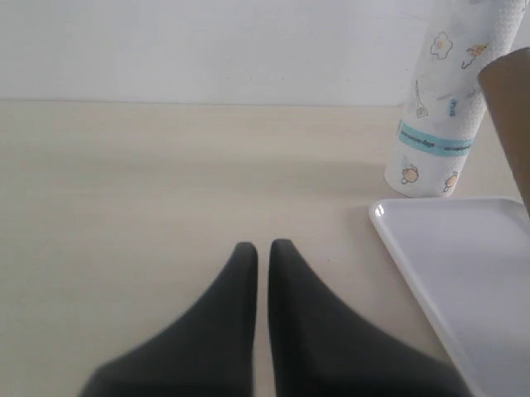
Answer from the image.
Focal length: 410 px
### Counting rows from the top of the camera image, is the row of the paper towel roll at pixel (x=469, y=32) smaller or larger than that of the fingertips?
Smaller.

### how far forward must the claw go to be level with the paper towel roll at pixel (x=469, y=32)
302 millimetres.

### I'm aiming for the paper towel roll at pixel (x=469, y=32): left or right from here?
Right.

